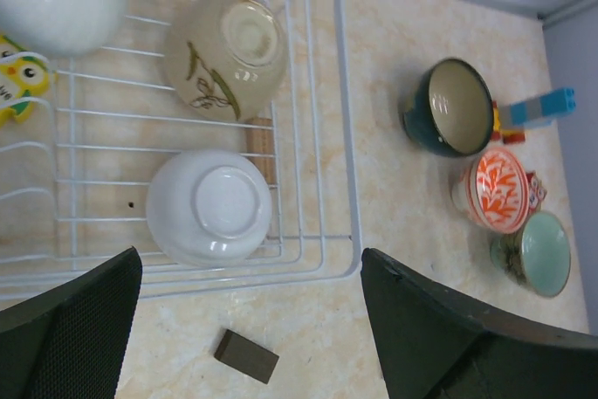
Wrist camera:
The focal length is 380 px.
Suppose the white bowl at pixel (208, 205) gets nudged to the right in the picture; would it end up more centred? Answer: yes
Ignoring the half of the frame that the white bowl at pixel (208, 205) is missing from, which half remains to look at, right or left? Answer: left
